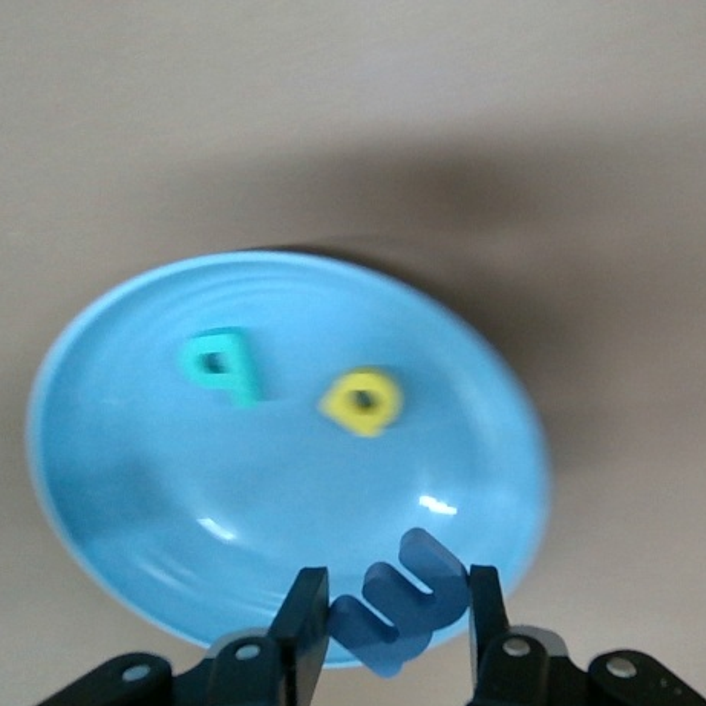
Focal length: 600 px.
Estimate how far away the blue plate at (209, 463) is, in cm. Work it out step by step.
Real size ≈ 18.9 cm
Edge pixels: (35, 482), (523, 392)
Apparent size = √((523 − 35)² + (482 − 392)²) = 496 px
Depth = focal length × real size / apparent size = 600 × 18.9 / 496 = 22.9 cm
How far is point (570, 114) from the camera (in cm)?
19.3
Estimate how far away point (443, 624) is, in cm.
14.8
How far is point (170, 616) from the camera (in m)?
0.263
